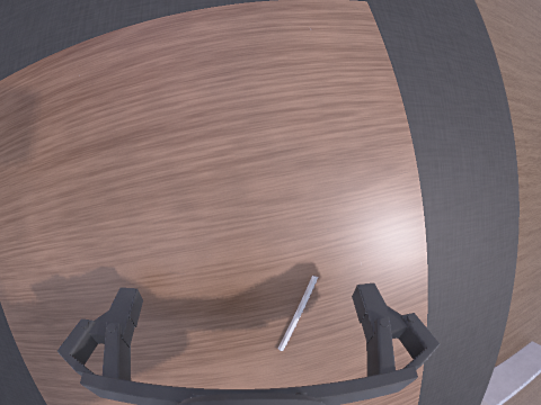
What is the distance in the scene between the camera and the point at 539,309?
119.2 cm

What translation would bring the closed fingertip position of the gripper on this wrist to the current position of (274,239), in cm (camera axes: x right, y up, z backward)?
(1.3, 2.5, -2.6)

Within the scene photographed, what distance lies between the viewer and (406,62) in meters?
0.165

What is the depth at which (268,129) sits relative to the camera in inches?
5.98

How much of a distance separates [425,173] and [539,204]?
1.800m

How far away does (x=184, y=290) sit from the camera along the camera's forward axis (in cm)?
14.8

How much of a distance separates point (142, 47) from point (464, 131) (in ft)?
0.761

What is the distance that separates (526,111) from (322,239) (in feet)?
6.086

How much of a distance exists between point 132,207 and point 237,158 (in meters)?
0.065

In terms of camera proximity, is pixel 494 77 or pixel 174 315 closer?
pixel 174 315

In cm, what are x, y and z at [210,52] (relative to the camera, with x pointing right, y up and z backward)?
(-3.4, 8.9, -14.5)

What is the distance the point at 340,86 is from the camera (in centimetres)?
15.7

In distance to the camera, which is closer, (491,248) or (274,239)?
(274,239)

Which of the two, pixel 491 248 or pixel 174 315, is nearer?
pixel 174 315

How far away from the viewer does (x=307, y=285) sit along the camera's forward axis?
15.8 centimetres

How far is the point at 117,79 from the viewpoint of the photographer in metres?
0.138

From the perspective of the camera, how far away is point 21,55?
124 mm

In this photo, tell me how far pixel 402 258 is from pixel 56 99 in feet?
0.808

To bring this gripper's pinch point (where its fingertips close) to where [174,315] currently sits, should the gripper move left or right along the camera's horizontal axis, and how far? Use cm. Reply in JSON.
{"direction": "left", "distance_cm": 4.5}

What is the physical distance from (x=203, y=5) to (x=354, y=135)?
0.127 m

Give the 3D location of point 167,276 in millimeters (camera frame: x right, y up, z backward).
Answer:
(-58, -42, -146)

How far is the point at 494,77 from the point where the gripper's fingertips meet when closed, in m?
0.274

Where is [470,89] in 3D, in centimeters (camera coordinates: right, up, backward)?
(16.5, 9.1, -17.5)

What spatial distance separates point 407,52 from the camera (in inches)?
6.49
